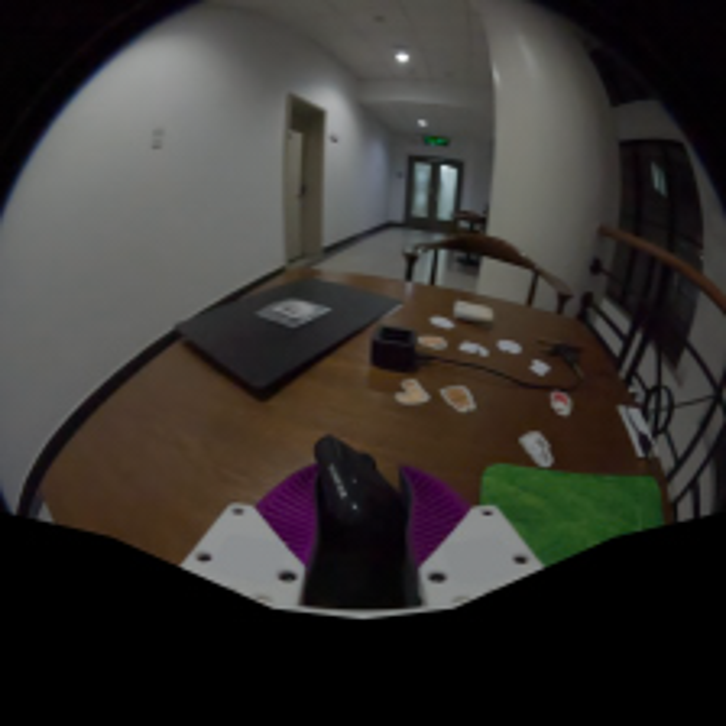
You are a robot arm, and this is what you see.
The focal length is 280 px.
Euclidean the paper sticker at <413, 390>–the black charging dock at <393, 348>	5.3 cm
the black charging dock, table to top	3.4 cm
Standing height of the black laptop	1.7 cm
